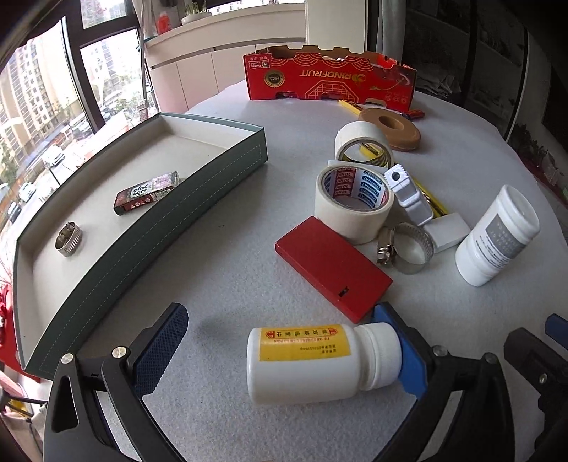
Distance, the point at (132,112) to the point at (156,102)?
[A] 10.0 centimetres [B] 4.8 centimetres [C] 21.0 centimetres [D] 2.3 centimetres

[C] 21.0 centimetres

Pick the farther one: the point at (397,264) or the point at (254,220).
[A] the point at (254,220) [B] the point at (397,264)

[A] the point at (254,220)

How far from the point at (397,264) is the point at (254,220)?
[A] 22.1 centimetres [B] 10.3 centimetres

[B] 10.3 centimetres

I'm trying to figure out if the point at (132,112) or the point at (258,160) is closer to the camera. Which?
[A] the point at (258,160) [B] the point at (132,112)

[A] the point at (258,160)

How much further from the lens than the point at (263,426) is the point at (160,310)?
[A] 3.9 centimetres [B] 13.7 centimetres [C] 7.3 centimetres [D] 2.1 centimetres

[A] 3.9 centimetres

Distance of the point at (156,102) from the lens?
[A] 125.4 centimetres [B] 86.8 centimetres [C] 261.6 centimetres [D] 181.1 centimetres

[A] 125.4 centimetres

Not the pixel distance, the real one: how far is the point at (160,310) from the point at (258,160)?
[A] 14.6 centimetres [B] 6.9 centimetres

[A] 14.6 centimetres

